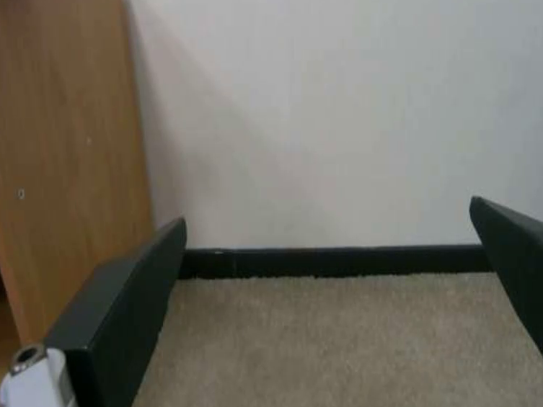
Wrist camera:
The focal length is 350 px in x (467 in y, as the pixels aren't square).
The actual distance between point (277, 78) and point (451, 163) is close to 35.5 centimeters.
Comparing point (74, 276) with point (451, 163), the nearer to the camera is point (74, 276).
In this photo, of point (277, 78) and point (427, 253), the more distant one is point (427, 253).
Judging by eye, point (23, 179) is 37.5 centimeters from the camera.
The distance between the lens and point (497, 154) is 63.4 centimeters.
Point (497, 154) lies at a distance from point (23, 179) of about 73.7 centimeters.
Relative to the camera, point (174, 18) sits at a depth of 58.7 centimeters.
